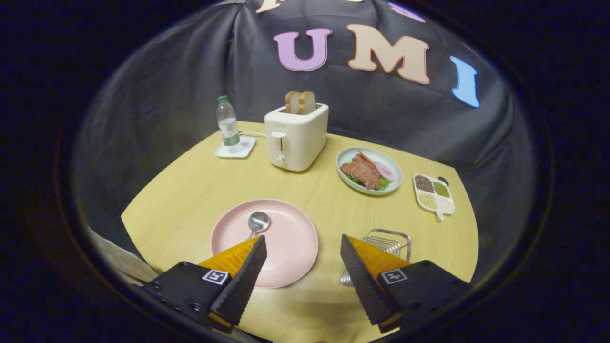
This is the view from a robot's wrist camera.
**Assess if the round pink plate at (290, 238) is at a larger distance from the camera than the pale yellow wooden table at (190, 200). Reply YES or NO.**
NO.

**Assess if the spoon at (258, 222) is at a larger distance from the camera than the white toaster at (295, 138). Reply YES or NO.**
NO.

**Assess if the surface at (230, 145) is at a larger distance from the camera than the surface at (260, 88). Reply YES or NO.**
NO.

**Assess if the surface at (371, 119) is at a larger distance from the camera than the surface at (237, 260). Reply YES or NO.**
YES.

